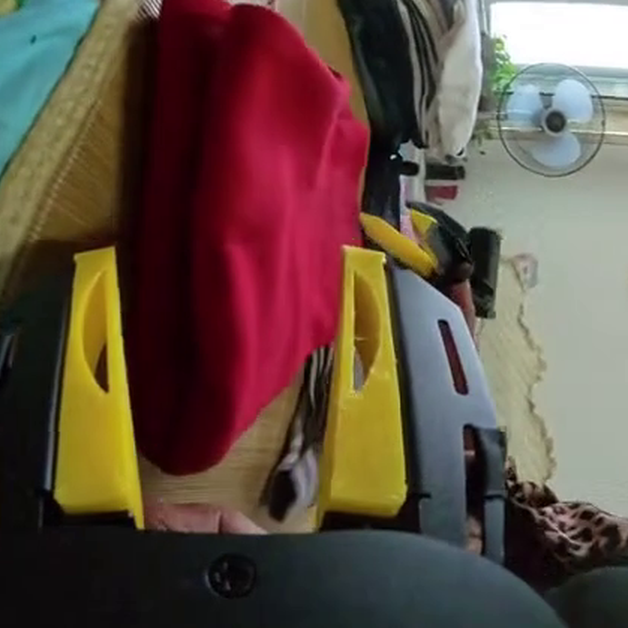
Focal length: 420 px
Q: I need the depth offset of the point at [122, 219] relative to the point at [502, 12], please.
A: -1.8 m
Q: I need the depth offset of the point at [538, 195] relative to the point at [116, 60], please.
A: 2.6 m
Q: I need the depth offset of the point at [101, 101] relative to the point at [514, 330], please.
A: -2.4 m
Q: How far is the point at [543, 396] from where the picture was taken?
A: 2.4 m
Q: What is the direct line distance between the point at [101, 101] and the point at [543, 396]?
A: 2.7 m
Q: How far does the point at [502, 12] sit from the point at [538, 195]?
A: 1.3 m
